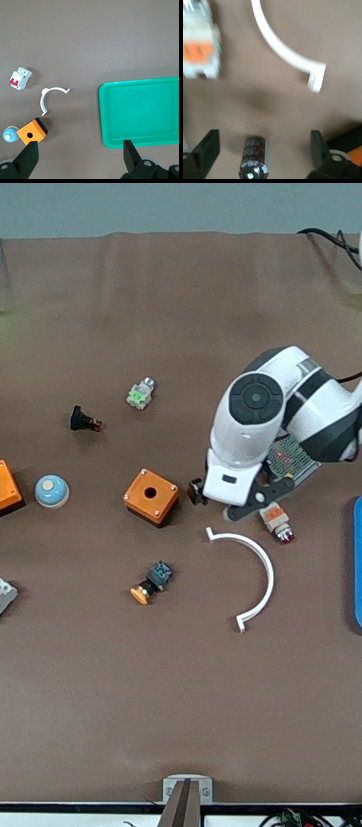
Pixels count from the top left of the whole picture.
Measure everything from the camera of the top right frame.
**Question:** what's the in-plane offset to the capacitor at x=254, y=160 from the tool tip's line
a. left 0.011 m / down 0.022 m
b. left 0.011 m / up 0.022 m
**Answer:** a

**Question:** What's the z-distance of the capacitor at x=254, y=160 from the camera?
a. 0.088 m
b. 0.171 m
c. 0.649 m
d. 0.333 m
**Answer:** b

